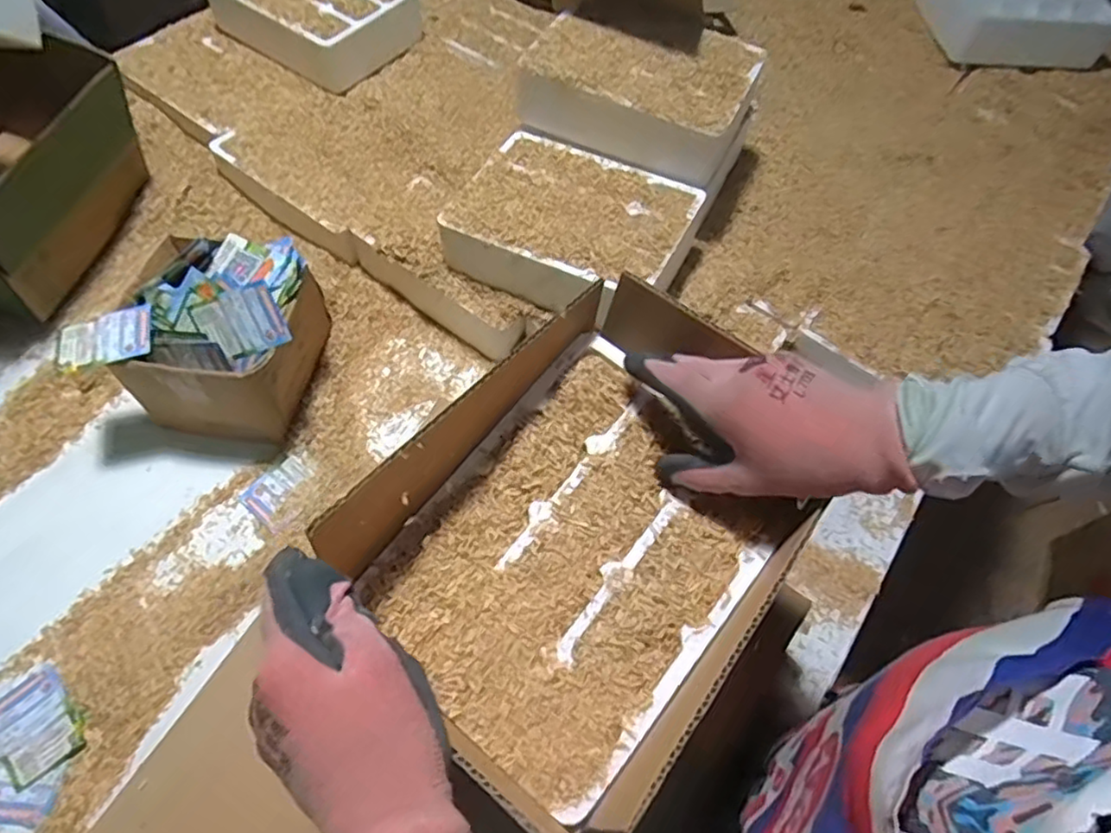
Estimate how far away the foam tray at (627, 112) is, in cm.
76.8
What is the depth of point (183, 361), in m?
0.604
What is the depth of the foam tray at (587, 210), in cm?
73.7
